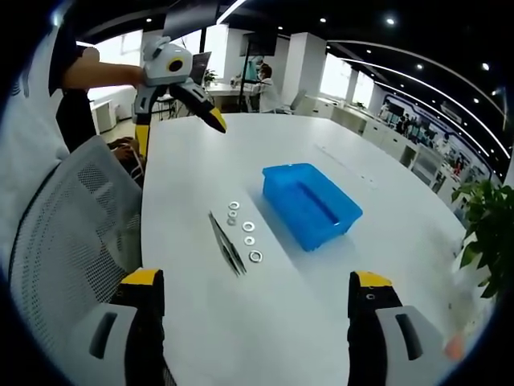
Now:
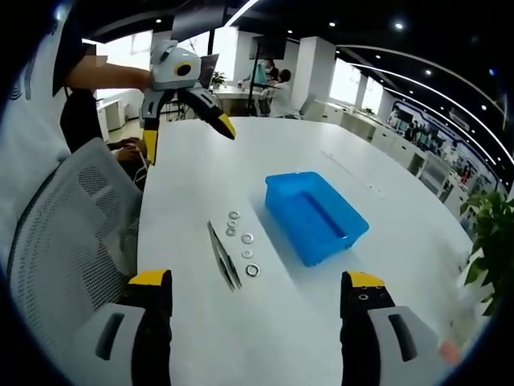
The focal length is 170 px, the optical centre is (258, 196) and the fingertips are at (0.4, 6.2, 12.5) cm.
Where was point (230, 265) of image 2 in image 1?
[233, 252]
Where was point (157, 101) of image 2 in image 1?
[149, 97]
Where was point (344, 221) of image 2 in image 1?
[339, 209]
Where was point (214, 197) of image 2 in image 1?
[213, 189]
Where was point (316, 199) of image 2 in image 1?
[311, 190]
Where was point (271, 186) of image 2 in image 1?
[268, 178]
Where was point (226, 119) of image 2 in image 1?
[217, 113]
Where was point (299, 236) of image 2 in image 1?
[298, 222]
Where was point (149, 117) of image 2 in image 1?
[142, 113]
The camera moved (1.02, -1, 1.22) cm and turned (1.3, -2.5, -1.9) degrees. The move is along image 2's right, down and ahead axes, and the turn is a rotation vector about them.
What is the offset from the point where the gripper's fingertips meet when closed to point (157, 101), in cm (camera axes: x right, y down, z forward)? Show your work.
Match in image 1: (149, 97)
Lens distortion: too large to triangulate
Depth ≈ 19.4 cm
Right of the camera ≈ -15.4 cm
Down from the camera ≈ -14.5 cm
Offset = (right, down, depth) − fingertips = (-15.4, -14.5, 19.4) − (0.4, 6.2, 12.5) = (-15.8, -20.7, 6.9) cm
Would closing now pinch that exact spot? no
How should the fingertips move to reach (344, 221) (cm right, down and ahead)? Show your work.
Match in image 1: (339, 209)
Lens distortion: small
Without the rotation = (339, 209) rotated by (-1.3, 2.5, 1.9) degrees = (348, 216)
Parallax in y = 216 − 221 = -5 px, too small to triangulate
Depth ≈ 28.2 cm
Right of the camera ≈ 15.9 cm
Down from the camera ≈ 4.5 cm
Offset = (right, down, depth) − fingertips = (15.9, 4.5, 28.2) − (0.4, 6.2, 12.5) = (15.5, -1.7, 15.7) cm
Would closing now pinch that exact spot? no
